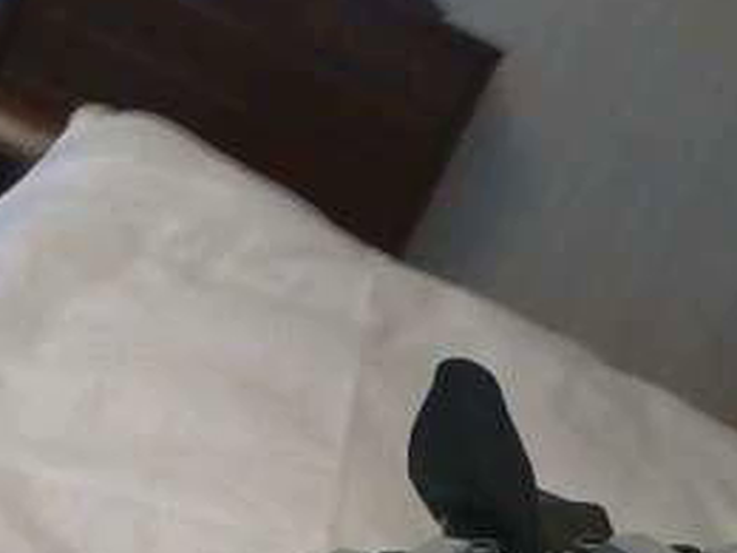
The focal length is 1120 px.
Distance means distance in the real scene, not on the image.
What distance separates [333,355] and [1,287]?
0.263 m

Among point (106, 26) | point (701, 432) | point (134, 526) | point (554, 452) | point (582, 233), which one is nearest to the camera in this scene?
point (134, 526)

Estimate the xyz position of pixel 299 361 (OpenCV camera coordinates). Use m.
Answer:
(-0.053, 0.066, 0.880)

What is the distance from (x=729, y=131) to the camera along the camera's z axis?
3301 millimetres

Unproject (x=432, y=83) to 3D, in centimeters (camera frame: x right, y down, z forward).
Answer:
(16.2, -48.0, 278.2)

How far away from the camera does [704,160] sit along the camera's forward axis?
10.913 feet

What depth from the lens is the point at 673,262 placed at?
3.412 meters

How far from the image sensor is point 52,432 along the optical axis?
2.124ft

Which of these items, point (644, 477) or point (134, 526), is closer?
point (134, 526)

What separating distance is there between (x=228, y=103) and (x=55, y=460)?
225.2 cm

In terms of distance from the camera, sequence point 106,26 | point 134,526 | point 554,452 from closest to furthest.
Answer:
point 134,526, point 554,452, point 106,26

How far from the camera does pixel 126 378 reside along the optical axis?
2.439 feet

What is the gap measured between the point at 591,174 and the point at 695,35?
0.510m

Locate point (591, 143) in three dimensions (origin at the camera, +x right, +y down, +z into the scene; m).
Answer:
(0.670, -0.399, 3.315)

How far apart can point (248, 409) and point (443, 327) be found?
43.7cm

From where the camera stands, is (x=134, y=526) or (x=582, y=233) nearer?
(x=134, y=526)

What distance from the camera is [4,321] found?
0.763 meters

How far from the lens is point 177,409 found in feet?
2.378

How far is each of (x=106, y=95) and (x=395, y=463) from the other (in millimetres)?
2202

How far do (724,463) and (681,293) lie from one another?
2.289m

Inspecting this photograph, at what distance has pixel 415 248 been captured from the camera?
3.393m

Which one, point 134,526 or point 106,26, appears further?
point 106,26

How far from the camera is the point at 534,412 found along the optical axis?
103.0 cm
